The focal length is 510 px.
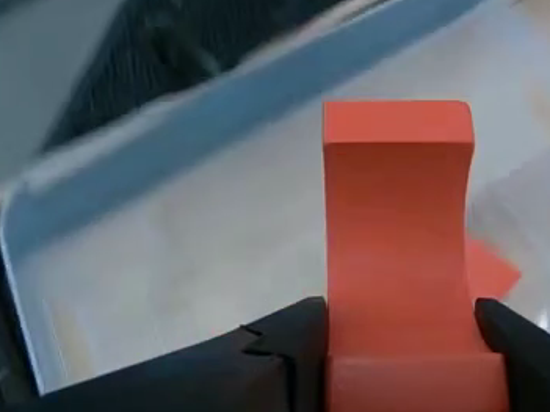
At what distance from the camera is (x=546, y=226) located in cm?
22.8

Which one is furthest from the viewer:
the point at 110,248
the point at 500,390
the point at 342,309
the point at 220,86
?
the point at 220,86

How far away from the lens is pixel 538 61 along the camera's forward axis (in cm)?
26.4

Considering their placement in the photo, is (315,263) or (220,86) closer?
(315,263)

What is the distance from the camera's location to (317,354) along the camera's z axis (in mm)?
83

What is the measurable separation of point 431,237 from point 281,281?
0.148 metres

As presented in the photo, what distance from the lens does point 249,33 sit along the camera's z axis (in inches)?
12.26

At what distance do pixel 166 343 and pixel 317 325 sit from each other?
0.552 ft

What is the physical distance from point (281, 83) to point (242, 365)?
24.3 centimetres

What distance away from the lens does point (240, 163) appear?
0.276 metres

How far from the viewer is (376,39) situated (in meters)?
0.286

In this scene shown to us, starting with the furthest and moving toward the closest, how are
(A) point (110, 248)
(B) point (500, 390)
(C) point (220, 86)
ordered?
(C) point (220, 86) > (A) point (110, 248) > (B) point (500, 390)

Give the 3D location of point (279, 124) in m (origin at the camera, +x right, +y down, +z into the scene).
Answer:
(0.004, -0.044, 0.282)

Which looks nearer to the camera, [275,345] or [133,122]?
[275,345]

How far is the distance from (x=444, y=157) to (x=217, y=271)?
0.172 meters

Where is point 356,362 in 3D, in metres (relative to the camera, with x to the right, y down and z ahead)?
(0.014, 0.026, 0.082)

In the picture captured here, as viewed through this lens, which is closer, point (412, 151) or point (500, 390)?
point (500, 390)

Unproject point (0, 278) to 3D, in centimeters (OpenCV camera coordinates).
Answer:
(-13.7, 3.7, 27.7)

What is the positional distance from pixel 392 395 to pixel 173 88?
25.6 cm

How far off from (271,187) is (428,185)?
168 millimetres

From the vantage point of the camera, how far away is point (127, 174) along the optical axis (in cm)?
28.8

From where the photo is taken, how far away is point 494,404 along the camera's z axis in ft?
0.247

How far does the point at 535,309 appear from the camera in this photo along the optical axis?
8.43 inches
